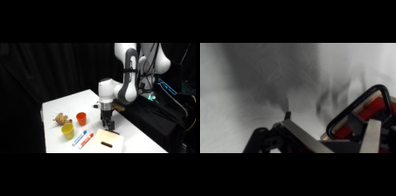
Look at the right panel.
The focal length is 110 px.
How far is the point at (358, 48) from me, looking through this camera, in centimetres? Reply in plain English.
15.9 cm or so.
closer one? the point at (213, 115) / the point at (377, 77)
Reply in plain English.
That would be the point at (213, 115).
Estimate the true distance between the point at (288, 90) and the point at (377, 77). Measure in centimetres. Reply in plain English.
Looks like 15.9 cm.
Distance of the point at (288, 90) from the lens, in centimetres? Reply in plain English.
Estimated at 15.3 cm.
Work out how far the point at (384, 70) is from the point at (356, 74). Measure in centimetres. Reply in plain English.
6.0 cm or so.
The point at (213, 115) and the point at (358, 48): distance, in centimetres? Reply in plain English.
I'd say 22.4 cm.
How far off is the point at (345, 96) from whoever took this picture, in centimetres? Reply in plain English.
It's 18.4 cm away.
